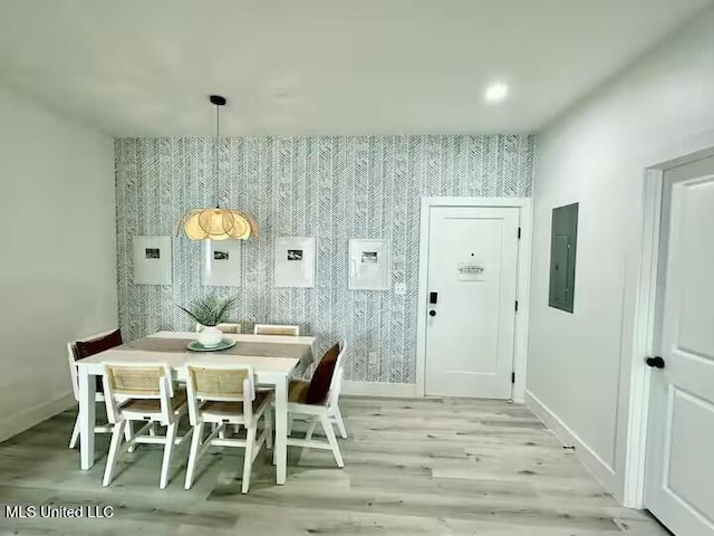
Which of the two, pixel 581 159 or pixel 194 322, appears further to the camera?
pixel 194 322

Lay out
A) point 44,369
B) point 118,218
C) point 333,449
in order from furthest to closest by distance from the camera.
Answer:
point 118,218
point 44,369
point 333,449

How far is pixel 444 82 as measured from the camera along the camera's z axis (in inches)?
101

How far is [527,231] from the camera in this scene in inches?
148

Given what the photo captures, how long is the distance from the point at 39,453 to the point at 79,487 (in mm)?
653

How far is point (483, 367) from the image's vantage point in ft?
12.8

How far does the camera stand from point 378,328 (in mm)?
3928

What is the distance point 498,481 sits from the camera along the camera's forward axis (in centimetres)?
250

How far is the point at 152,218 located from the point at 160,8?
8.61 feet

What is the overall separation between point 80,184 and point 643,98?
4.46m

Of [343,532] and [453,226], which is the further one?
[453,226]

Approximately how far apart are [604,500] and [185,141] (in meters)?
4.58

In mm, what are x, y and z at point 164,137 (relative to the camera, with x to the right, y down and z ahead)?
(-2007, -1355, 3980)

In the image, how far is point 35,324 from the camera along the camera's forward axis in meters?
3.16

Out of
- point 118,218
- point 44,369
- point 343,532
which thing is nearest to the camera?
point 343,532

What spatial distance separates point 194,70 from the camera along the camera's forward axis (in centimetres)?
247

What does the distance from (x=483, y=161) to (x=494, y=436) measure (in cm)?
252

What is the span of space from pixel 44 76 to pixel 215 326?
6.93 ft

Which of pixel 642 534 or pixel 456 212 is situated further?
pixel 456 212

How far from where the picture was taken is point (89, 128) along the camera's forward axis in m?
3.69

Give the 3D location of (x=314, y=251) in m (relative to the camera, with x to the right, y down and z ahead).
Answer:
(-0.44, -0.17, 3.93)

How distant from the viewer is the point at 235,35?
81.1 inches

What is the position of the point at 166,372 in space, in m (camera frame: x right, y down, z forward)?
(-1.16, 0.64, 2.33)
